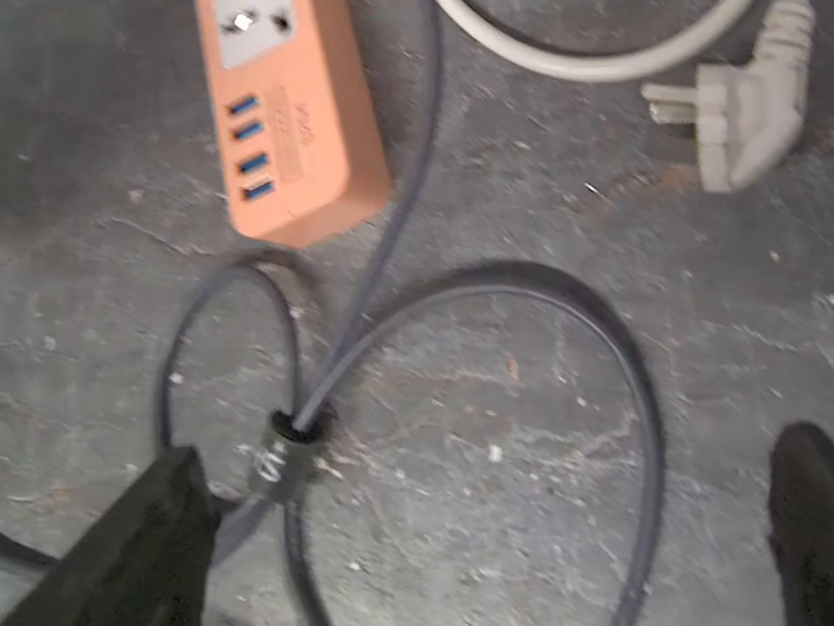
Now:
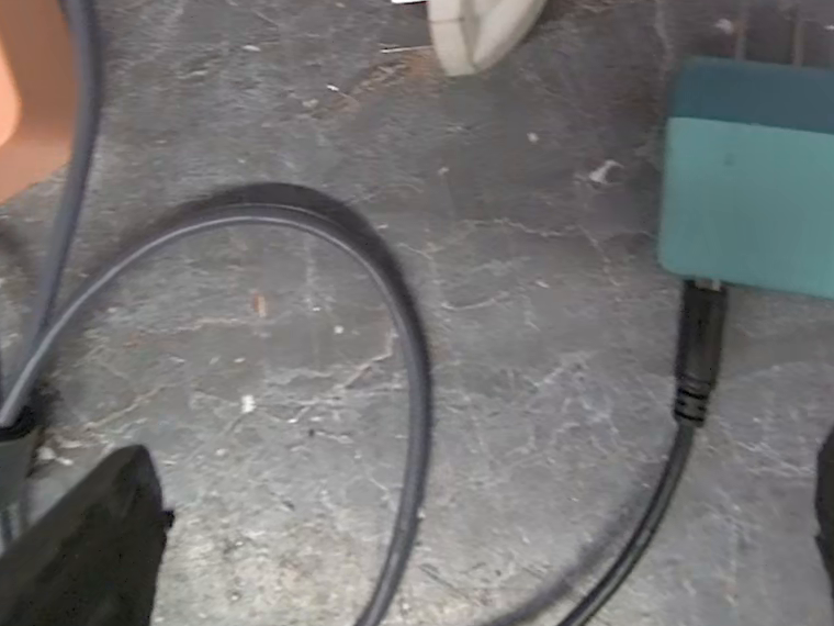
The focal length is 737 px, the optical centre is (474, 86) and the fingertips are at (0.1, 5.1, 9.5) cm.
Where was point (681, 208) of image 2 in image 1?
out of view
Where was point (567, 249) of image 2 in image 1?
[803, 364]
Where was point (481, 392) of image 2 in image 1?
[711, 484]
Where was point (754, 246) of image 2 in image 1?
out of view
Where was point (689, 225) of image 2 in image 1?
out of view
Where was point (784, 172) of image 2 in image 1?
out of view
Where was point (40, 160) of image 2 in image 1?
[347, 216]
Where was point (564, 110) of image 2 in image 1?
[806, 235]
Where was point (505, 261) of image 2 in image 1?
[741, 366]
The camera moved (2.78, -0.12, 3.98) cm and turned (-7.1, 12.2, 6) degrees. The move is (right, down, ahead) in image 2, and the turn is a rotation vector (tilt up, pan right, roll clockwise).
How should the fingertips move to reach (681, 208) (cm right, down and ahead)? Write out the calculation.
Match in image 1: out of view, so can't triangulate
Estimated depth ≈ 16.3 cm
Right of the camera ≈ 4.6 cm
Down from the camera ≈ 2.5 cm
From the fingertips = (right, down, depth) - fingertips = (4.6, 2.5, 16.3) - (0.1, 5.1, 9.5) = (4.5, -2.6, 6.8) cm
Between the fingers? no
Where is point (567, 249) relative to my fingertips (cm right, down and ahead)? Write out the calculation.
Match in image 1: (803, 364)
Lens distortion: small
With the camera's turn undone = (803, 364) rotated by (7.1, -12.2, -6) degrees = (641, 225)
Parallax in x = 641 - 567 = 74 px
Pixels from centre = 641 - 474 = 167 px
Depth = (focal length · move right - pixels from centre · move ahead) / parallax = (737 · 2.78 - 167 · 3.98) / 74 = (2048.86 - 664.66) / 74 = 1384.2 / 74 = 18.7 cm
Right of the camera ≈ 2.4 cm
Down from the camera ≈ 3.8 cm
From the fingertips = (right, down, depth) - fingertips = (2.4, 3.8, 18.7) - (0.1, 5.1, 9.5) = (2.3, -1.3, 9.2) cm
Between the fingers? no
